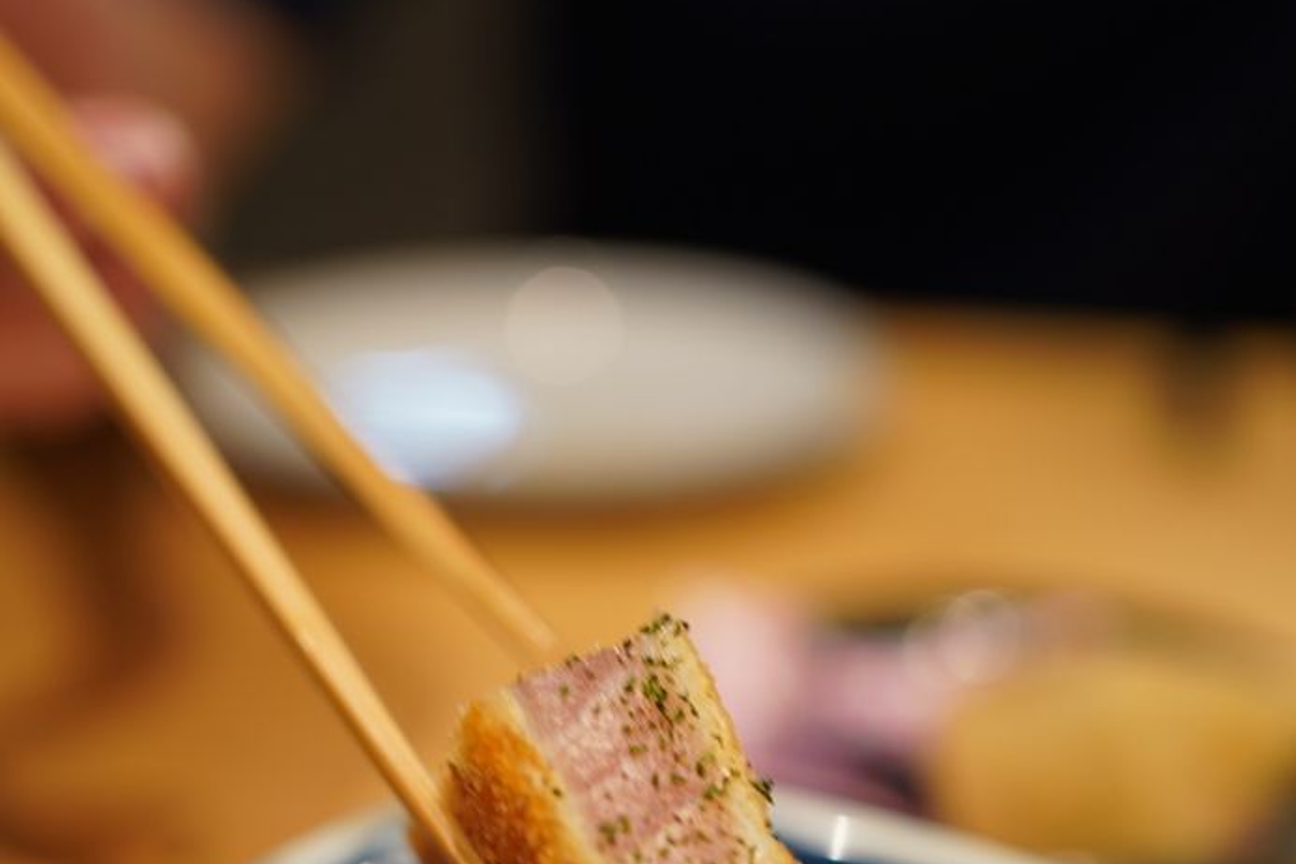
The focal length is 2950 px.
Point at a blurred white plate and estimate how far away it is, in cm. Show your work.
Location: (560, 365)
Edges: (178, 365), (876, 371)
Size in the image = √((876 - 178)² + (371 - 365)²) = 698 px
Actual size ≈ 15.1 cm
Distance from the camera = focal length · actual size / size in the image = 2950 · 15.1 / 698 = 63.8 cm
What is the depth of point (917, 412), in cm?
66.3
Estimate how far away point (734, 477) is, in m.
0.596
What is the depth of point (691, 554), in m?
0.575
